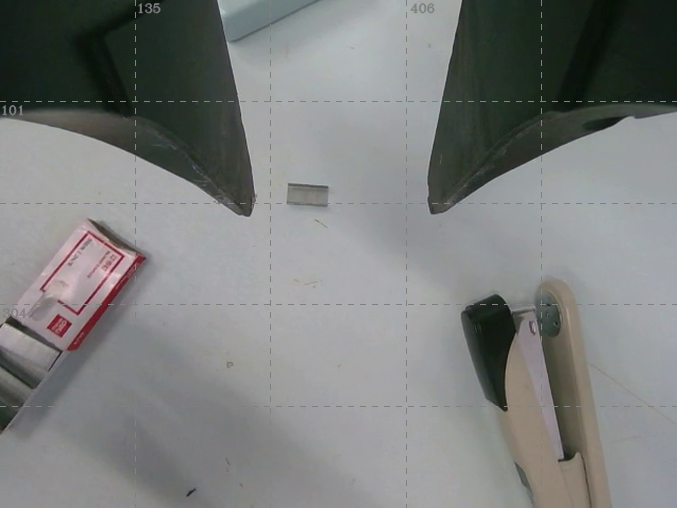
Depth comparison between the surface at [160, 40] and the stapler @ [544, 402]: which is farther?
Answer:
the stapler @ [544, 402]
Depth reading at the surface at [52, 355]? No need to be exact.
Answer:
approx. 23 cm
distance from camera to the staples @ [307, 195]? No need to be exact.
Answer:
approx. 27 cm
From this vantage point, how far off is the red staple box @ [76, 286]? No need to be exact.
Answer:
approx. 23 cm
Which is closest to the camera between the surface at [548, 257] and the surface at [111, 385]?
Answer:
the surface at [111, 385]
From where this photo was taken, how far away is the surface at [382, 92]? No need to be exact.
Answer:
approx. 28 cm
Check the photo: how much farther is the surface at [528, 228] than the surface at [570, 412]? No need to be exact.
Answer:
approx. 4 cm
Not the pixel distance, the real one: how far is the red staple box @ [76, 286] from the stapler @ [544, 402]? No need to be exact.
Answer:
approx. 28 cm
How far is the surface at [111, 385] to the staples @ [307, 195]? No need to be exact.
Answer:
approx. 16 cm
